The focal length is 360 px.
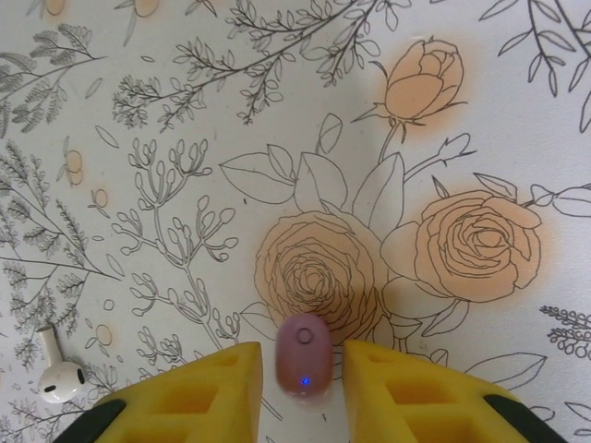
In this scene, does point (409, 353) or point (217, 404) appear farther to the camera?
point (409, 353)

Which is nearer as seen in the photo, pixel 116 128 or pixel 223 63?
pixel 223 63

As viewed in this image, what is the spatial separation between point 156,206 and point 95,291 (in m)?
0.050

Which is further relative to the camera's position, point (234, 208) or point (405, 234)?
point (234, 208)

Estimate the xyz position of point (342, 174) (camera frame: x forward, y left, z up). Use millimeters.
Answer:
(94, -11, 12)

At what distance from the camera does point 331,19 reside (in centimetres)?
9.1

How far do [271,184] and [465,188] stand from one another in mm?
50

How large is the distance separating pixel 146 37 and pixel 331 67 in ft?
0.220

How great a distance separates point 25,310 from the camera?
0.166 meters

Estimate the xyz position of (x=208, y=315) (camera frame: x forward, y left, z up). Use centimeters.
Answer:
(11.8, 3.0, -3.1)

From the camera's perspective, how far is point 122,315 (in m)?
0.137

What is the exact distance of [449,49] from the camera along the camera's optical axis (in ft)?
0.263

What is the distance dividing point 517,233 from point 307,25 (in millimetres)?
72

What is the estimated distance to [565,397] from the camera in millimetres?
78

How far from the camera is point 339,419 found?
0.334ft

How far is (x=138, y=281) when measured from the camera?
13.1cm

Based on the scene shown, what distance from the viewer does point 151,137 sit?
0.121 metres
